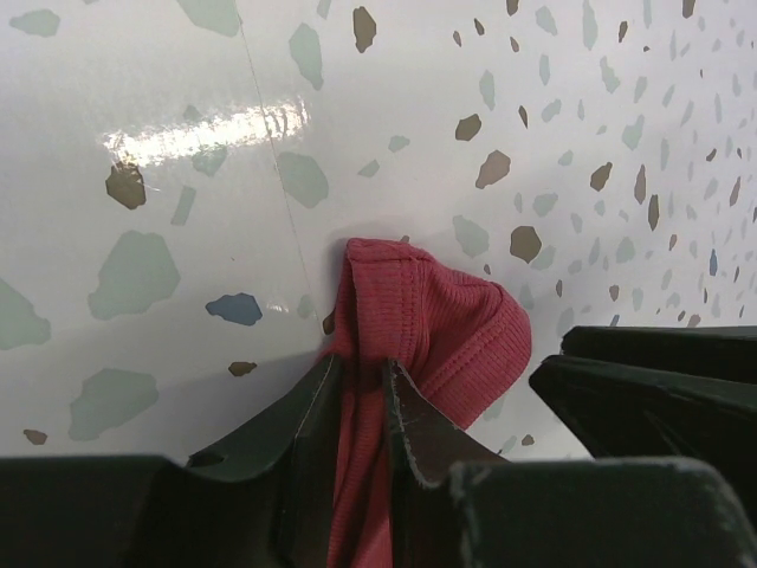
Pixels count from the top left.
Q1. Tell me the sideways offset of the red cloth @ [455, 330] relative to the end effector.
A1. 3 centimetres right.

